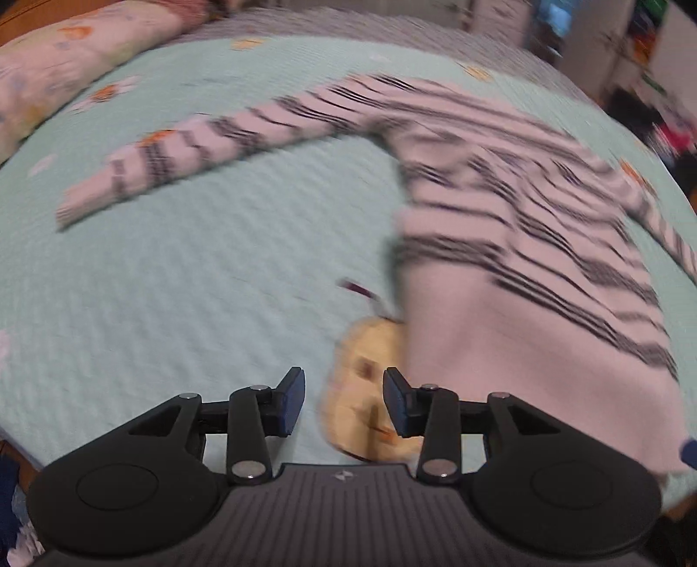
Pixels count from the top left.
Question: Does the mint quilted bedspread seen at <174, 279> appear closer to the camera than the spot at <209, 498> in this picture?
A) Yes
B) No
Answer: B

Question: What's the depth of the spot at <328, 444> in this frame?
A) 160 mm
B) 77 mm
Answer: A

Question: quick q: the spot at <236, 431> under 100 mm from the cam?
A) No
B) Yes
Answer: B

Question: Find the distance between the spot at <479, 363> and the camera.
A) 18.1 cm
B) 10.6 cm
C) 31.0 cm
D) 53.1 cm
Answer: A

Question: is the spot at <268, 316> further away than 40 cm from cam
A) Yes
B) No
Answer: B

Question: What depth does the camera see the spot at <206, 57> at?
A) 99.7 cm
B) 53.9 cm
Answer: B

